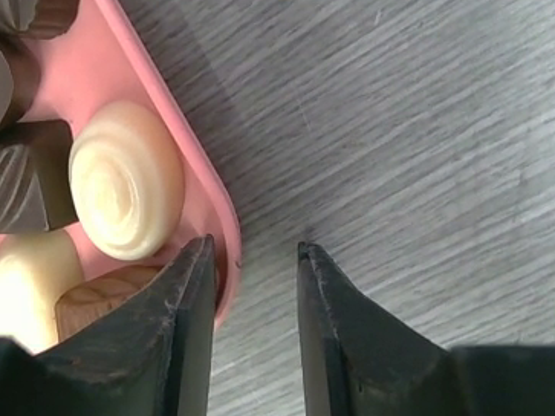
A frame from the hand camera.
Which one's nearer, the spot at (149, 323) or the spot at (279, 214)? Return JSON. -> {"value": "spot at (149, 323)"}
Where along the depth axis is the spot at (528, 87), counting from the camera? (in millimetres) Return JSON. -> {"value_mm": 130}
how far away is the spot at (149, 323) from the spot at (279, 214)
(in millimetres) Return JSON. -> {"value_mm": 65}
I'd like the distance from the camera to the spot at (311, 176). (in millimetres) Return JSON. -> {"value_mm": 145}
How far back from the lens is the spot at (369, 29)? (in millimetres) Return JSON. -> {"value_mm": 131}
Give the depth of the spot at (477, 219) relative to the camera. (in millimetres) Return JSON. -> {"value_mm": 142}
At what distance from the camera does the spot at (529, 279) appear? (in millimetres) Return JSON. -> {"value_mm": 146}
